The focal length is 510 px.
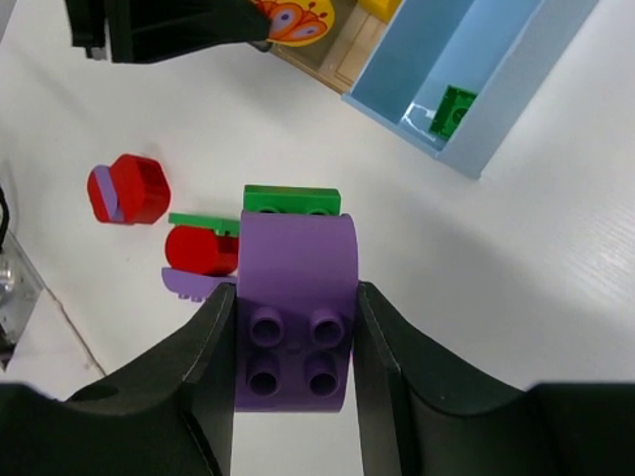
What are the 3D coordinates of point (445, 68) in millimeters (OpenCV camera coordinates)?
(87, -116, 346)

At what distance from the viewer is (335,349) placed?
0.448 ft

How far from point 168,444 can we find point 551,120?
1.017 ft

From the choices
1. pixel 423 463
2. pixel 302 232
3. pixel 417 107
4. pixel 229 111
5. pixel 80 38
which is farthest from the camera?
pixel 229 111

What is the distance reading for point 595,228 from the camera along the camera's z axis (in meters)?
0.294

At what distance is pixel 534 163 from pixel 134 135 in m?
0.393

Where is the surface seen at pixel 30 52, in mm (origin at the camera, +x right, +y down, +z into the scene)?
(-386, -249, 665)

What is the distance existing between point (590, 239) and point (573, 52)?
4.46 inches

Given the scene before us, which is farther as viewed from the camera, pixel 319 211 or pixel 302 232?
pixel 319 211

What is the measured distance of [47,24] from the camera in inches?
25.40

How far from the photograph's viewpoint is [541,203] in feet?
1.016

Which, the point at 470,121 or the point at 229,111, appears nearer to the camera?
the point at 470,121

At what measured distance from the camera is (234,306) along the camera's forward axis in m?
0.127

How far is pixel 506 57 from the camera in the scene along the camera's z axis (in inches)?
10.11

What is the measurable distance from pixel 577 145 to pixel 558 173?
1.9 cm

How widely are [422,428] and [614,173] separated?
27.9 centimetres

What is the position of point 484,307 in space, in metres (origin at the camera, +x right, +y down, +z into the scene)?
(0.105, 0.043, 0.324)

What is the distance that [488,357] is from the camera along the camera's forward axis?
12.64 inches

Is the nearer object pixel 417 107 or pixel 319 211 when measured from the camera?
pixel 319 211

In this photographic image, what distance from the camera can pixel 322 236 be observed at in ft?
0.458

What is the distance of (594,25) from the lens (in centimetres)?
30.0

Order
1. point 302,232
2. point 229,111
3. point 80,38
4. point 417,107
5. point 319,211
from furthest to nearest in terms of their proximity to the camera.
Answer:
1. point 229,111
2. point 417,107
3. point 80,38
4. point 319,211
5. point 302,232

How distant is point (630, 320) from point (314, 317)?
0.749 ft
